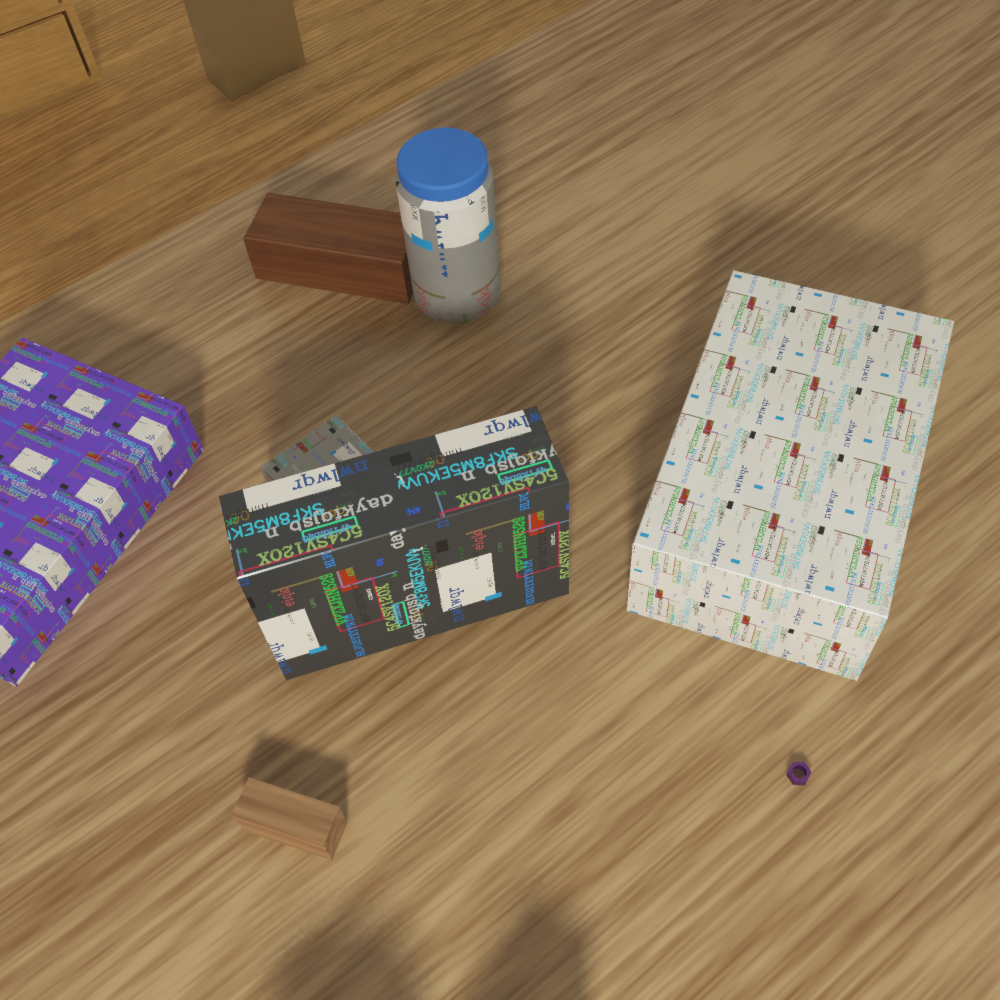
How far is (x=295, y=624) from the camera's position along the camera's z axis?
2.415 feet

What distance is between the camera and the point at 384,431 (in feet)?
2.966

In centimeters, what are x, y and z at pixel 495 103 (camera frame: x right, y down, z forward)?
(-0.4, -37.7, 111.0)

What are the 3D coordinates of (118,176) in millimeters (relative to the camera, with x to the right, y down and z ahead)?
(-697, -591, 2137)

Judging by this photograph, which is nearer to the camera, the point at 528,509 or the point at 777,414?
the point at 528,509

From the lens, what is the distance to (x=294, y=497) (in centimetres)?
70.3

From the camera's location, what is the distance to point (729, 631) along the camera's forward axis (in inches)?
30.68

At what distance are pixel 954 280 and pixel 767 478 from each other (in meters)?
0.332

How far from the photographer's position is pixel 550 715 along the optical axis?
2.525ft

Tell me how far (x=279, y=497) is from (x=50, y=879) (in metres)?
0.280

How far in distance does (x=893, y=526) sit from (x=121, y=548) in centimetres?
53.5

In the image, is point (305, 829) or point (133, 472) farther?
point (133, 472)

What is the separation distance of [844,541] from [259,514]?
359 mm

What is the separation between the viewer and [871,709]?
2.496ft

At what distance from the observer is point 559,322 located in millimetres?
956

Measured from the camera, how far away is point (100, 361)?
95.8cm

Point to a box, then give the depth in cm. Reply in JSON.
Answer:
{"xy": [403, 541], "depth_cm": 69.7}

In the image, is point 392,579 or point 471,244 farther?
point 471,244
